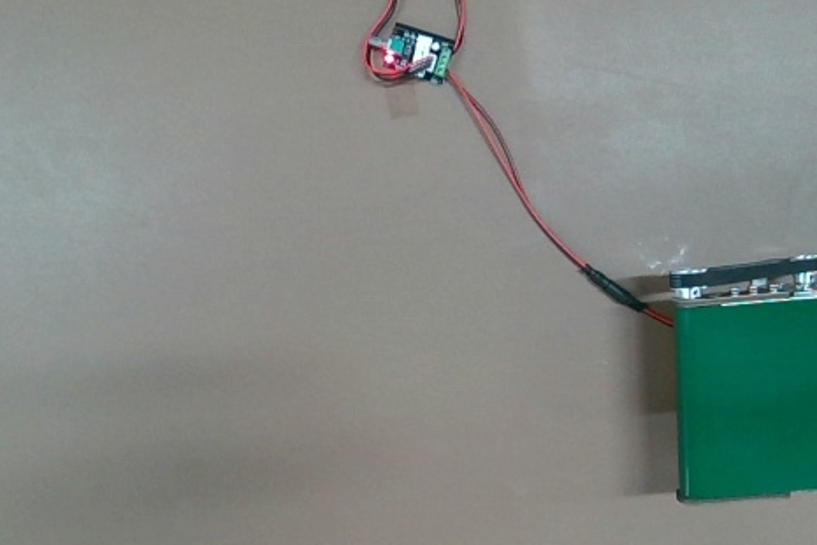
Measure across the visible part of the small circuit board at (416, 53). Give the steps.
Actual size ≈ 5.0 cm
Endpoints: (387, 44), (449, 63)
Apparent size = sqrt((449 - 387)^2 + (63 - 44)^2) = 65 px
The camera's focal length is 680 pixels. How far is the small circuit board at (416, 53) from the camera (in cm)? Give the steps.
Depth = focal length * actual size / apparent size = 680 * 5.0 / 65 = 52.3 cm
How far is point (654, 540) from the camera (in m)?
0.593
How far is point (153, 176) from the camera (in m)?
0.554
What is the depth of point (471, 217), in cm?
55.5
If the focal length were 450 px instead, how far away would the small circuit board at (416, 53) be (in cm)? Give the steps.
Depth = focal length * actual size / apparent size = 450 * 5.0 / 65 = 34.6 cm
